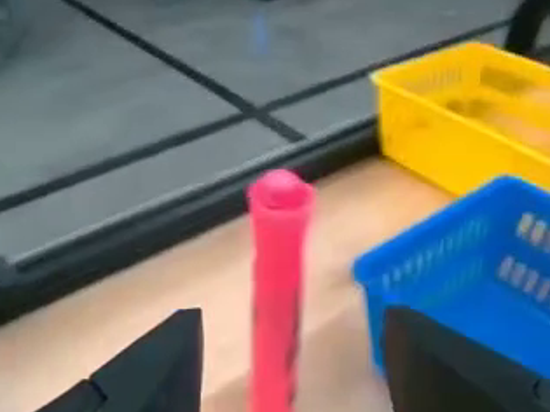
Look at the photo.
Distance (the surface at (543, 344), the surface at (369, 350))	3.2 inches.
depth order the surface at (543, 344) vs the surface at (510, 68) - farther	The surface at (510, 68).
estimated 3D distance, the surface at (510, 68) to the surface at (470, 210)	7.5 inches.
the surface at (32, 56) observed depth	108.5 inches.
